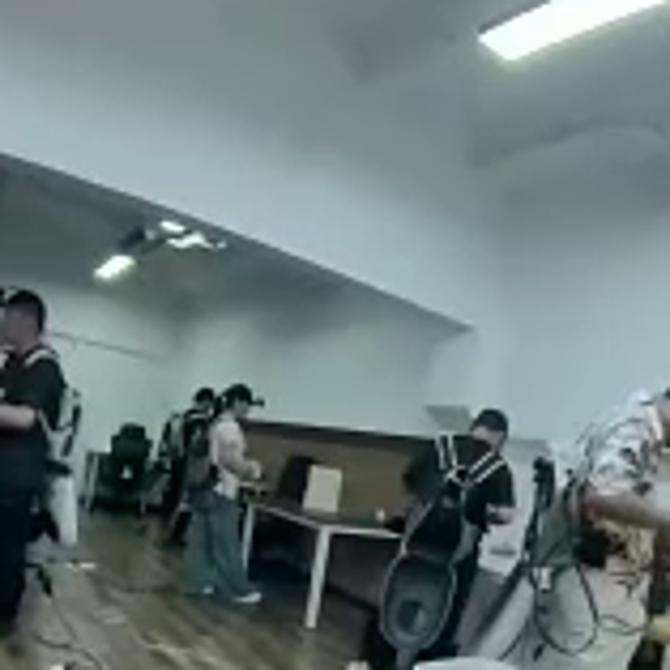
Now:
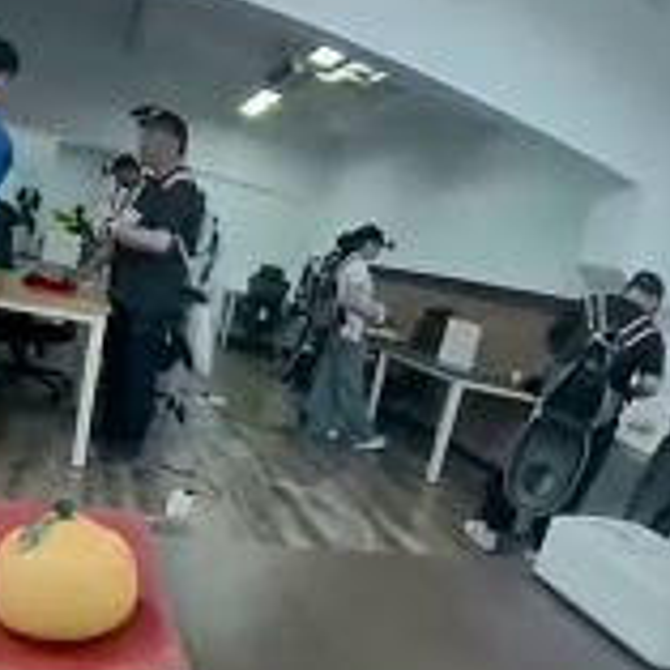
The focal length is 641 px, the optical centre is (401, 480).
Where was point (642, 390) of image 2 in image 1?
[497, 519]
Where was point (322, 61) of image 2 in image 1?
[171, 230]
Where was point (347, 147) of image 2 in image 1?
[200, 304]
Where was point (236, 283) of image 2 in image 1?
[98, 445]
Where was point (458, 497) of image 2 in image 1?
[338, 640]
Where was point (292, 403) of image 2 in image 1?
[165, 563]
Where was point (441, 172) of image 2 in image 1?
[292, 324]
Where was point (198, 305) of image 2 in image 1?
[62, 477]
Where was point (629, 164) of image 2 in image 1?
[464, 310]
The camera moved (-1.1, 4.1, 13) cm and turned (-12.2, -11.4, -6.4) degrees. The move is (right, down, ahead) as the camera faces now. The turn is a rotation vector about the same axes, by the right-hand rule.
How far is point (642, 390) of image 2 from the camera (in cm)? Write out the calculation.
In image 1: (497, 519)
Lens distortion: too large to triangulate
Estimated depth: about 287.1 cm
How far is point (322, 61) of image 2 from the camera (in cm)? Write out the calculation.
In image 1: (171, 230)
Lens distortion: too large to triangulate
Estimated depth: about 483.5 cm
